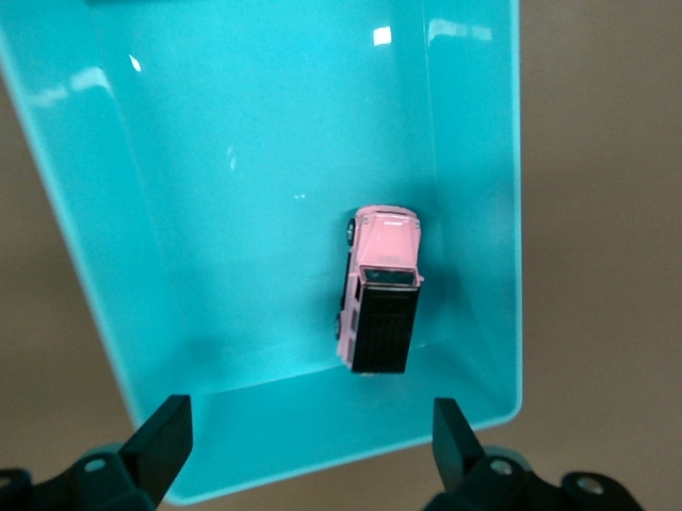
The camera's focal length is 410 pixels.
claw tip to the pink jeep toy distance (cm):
14.1
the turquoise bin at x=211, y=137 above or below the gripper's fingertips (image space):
above
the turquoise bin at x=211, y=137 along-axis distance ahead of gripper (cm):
14.1
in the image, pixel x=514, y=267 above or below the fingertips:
above
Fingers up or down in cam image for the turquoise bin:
up
